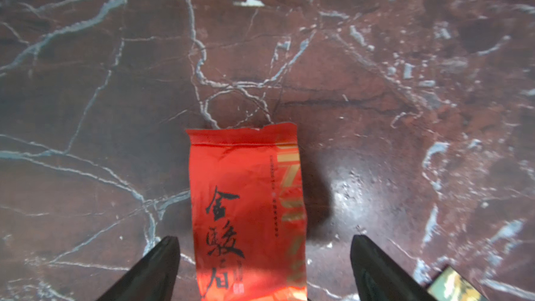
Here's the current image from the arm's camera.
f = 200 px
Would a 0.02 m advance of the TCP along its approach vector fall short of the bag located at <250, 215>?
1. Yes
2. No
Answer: 2
